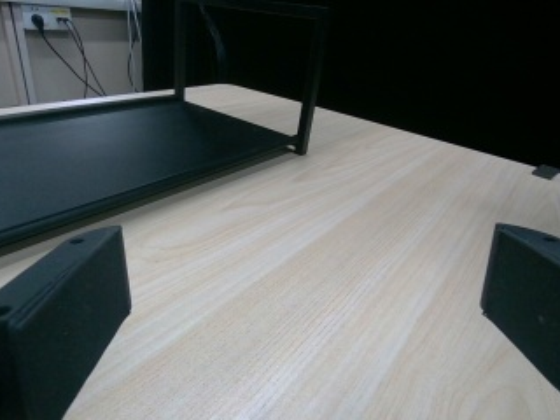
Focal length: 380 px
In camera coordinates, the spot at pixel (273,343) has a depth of 180 mm.
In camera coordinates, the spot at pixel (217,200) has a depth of 300 mm.
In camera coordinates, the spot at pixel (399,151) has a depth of 463 mm.
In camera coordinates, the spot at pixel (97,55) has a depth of 1560 mm.
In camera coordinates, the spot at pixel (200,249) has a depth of 240 mm.
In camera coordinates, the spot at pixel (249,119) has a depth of 511 mm.
